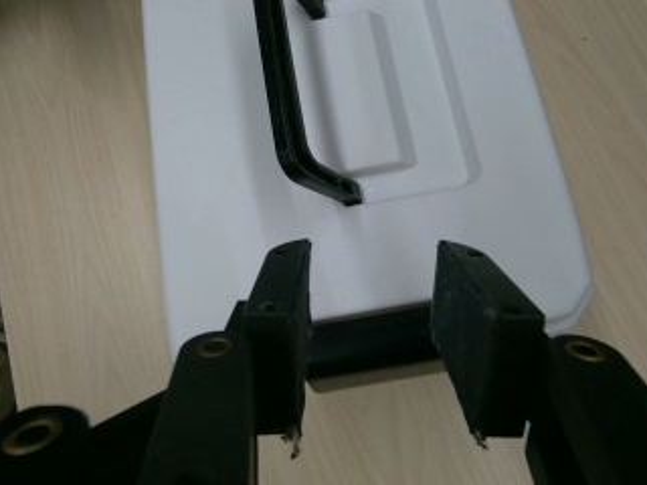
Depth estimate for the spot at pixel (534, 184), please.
187mm.
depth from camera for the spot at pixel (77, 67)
382mm.
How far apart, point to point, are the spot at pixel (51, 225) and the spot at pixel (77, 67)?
143mm.
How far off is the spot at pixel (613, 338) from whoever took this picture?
310mm.
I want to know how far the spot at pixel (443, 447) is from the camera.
297mm.
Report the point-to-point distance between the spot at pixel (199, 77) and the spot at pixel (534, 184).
159mm.
